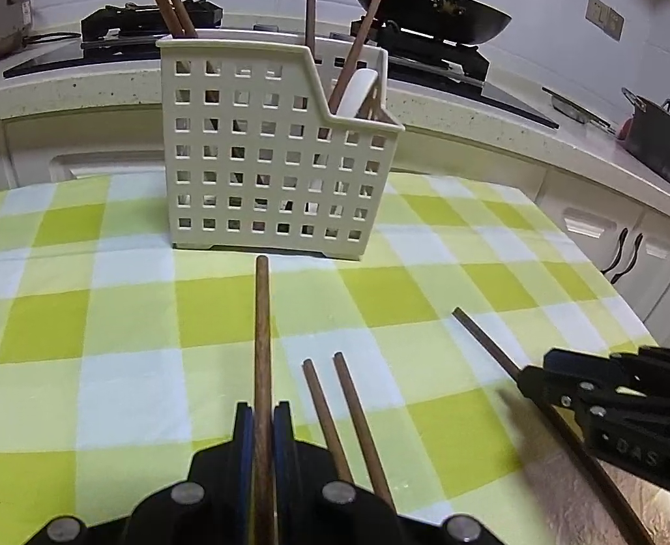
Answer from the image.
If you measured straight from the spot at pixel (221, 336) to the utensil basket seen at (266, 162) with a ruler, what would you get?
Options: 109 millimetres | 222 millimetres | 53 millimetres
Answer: 109 millimetres
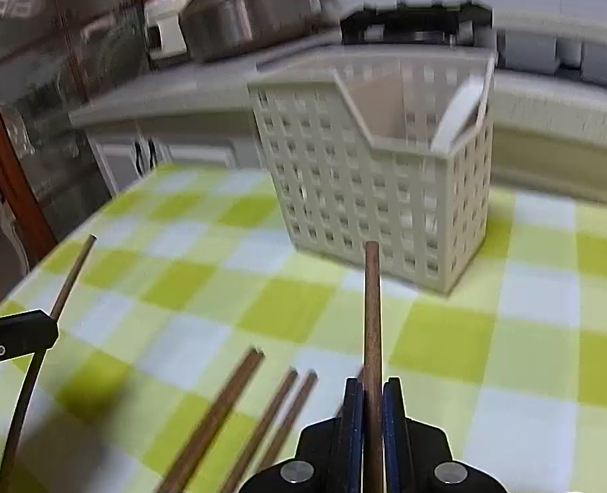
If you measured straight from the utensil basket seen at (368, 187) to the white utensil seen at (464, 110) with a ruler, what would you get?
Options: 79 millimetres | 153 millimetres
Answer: 79 millimetres
